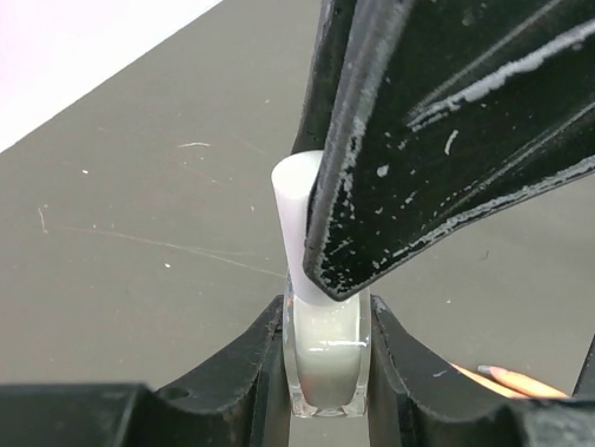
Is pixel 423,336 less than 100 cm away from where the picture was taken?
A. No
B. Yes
B. Yes
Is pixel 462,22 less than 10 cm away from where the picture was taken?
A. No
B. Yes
B. Yes
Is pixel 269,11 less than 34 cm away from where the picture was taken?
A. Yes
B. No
B. No
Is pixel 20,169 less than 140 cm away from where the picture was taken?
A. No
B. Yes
B. Yes
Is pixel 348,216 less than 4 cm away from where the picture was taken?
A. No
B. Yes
A. No
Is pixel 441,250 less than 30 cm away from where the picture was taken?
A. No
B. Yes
A. No
